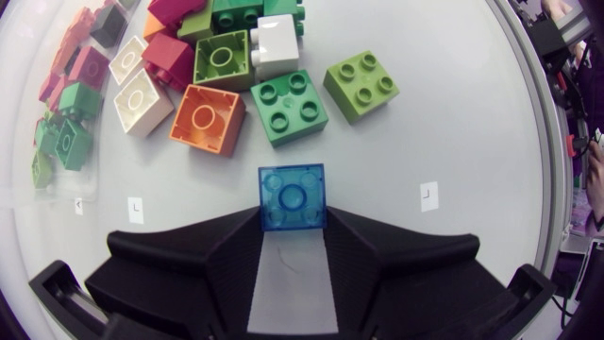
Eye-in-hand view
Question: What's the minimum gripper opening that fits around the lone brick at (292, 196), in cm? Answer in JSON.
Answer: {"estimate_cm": 3.1}

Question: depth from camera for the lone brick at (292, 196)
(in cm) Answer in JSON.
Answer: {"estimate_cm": 9.9}

